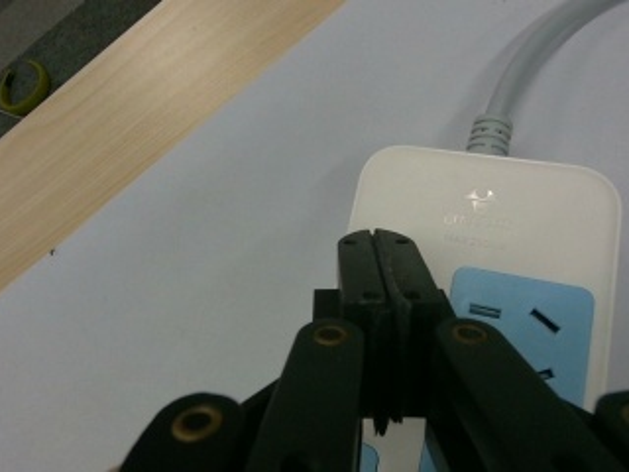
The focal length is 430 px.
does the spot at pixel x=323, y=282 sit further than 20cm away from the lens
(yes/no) No.
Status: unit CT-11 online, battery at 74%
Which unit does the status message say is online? CT-11
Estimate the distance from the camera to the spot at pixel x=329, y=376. 6.2cm.
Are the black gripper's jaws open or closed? Closed
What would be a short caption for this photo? Black gripper above a power strip
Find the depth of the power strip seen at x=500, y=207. 11.5cm.
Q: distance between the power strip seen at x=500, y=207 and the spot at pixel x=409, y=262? 4.4cm.
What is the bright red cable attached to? The cable is grey, not red; it's attached to the power strip
